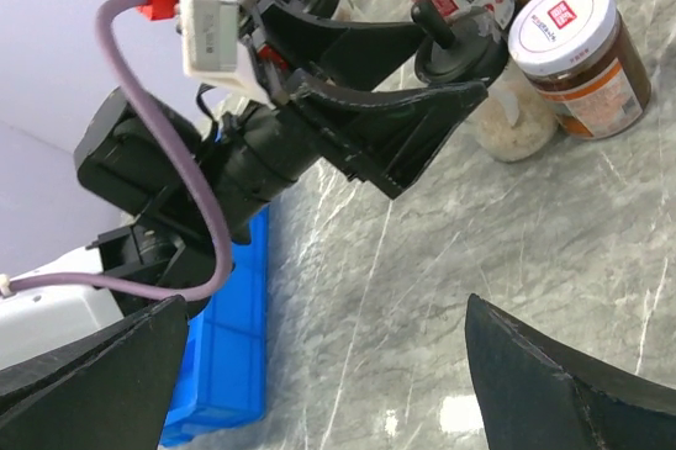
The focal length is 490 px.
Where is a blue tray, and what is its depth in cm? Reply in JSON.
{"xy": [220, 390], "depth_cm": 45.3}
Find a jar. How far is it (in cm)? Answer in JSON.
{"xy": [570, 42], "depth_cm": 27.8}
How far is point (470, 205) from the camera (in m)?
0.41
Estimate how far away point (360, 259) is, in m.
0.47
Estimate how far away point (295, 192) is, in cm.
59.4
